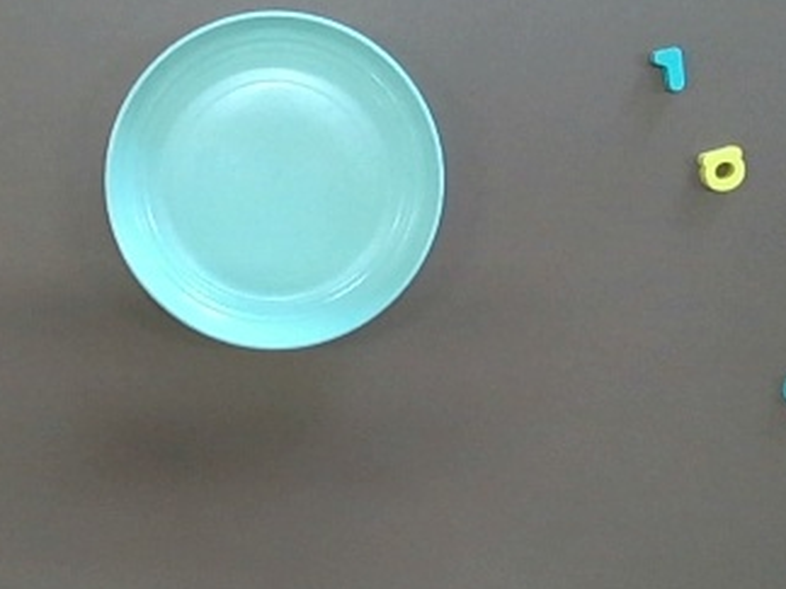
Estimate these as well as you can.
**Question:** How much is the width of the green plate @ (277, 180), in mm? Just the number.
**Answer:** 197

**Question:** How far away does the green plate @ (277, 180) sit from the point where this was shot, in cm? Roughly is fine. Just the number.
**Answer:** 57

